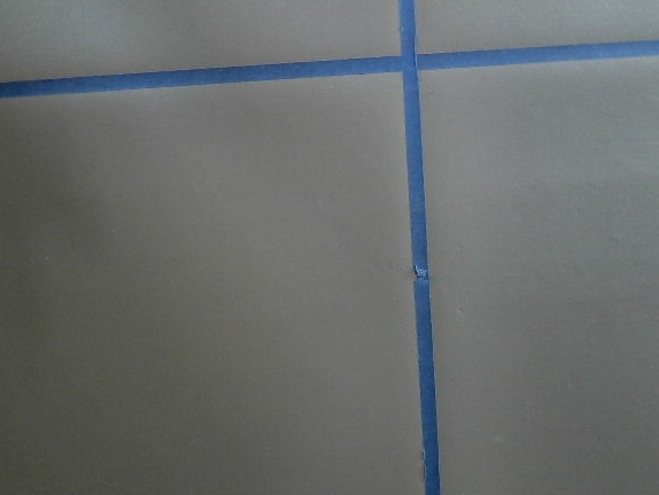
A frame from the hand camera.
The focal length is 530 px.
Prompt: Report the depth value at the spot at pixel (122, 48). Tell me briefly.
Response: Measured from the camera, the spot at pixel (122, 48) is 0.333 m away.

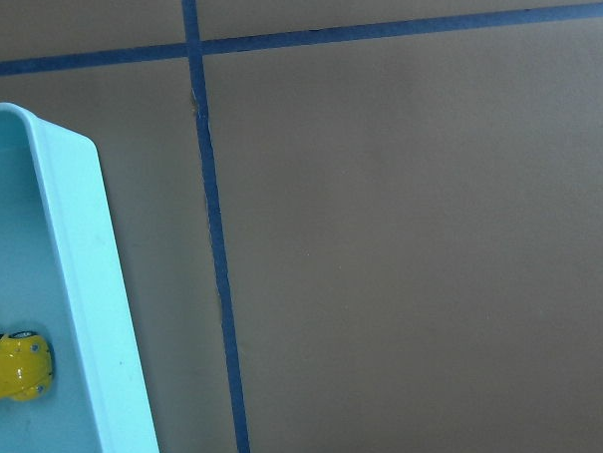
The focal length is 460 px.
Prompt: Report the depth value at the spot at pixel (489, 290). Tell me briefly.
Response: Measured from the camera, the spot at pixel (489, 290) is 0.365 m away.

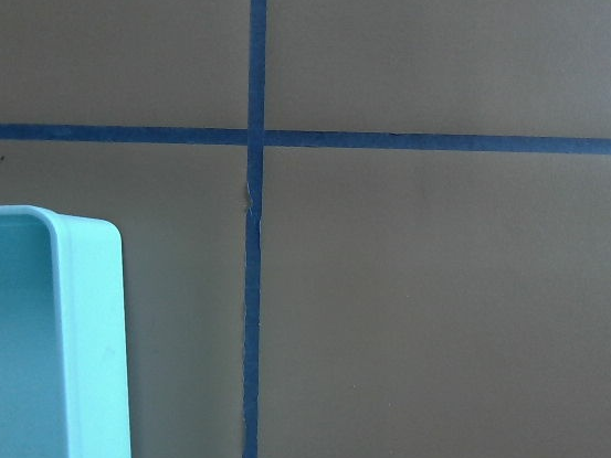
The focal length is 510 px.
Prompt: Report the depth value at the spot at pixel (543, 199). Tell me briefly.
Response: Measured from the camera, the spot at pixel (543, 199) is 0.332 m away.

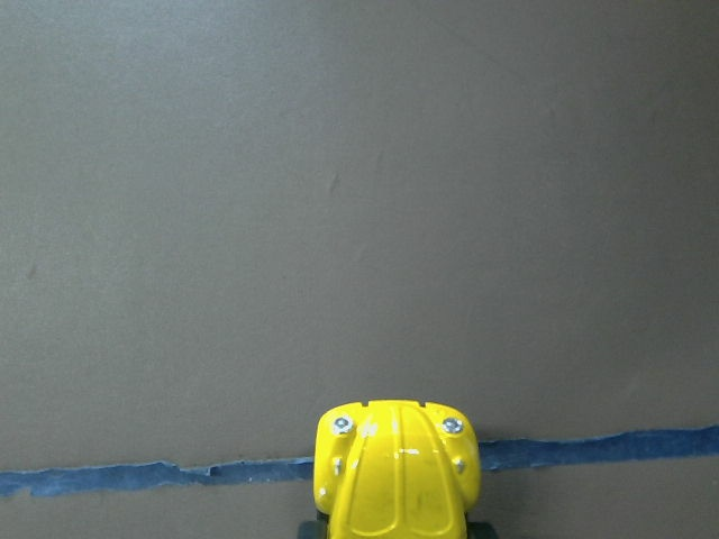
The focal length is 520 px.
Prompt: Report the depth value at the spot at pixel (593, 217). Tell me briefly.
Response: Measured from the camera, the spot at pixel (593, 217) is 0.200 m away.

